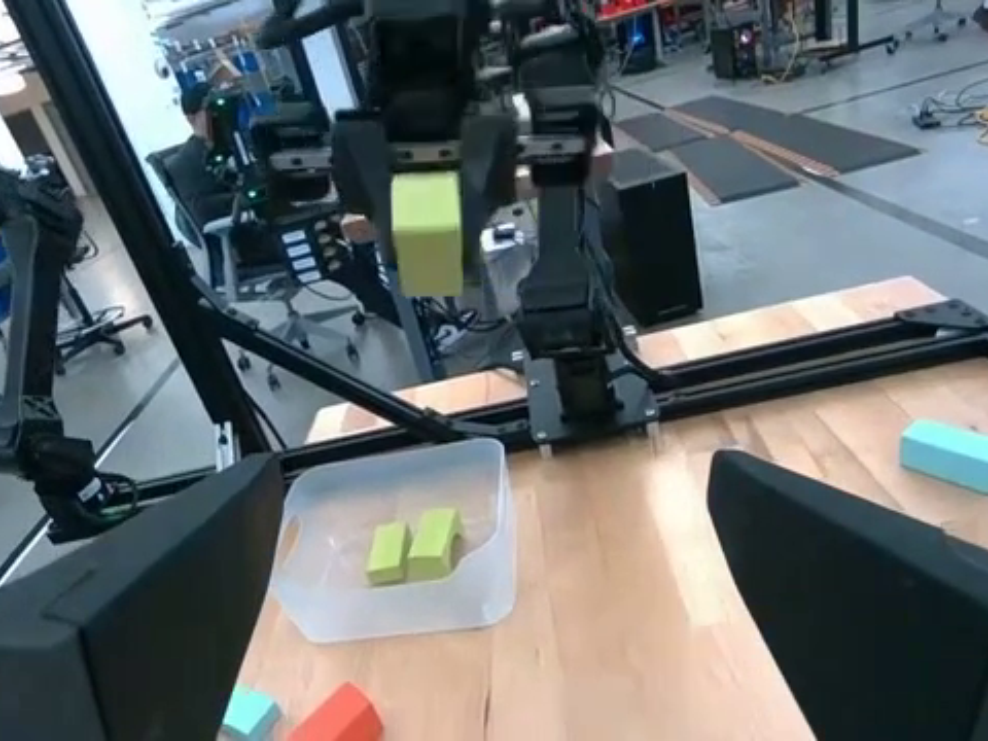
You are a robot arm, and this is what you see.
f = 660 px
[request] moving the gripper 40 centimetres forward: do the fingertips end up past the red block at 348,702? Yes or no?
[reply] yes
[request] In the photo, which way is away from the small lime green rectangular block at 435,558 for the gripper, vertically speaking?
[reply] up
[request] Should the gripper move to the right or to the left in order to pull away from the red block at 348,702?
[reply] right
[request] Looking at the picture, is the small lime green rectangular block at 435,558 to the right or to the left of the fingertips?
[reply] left
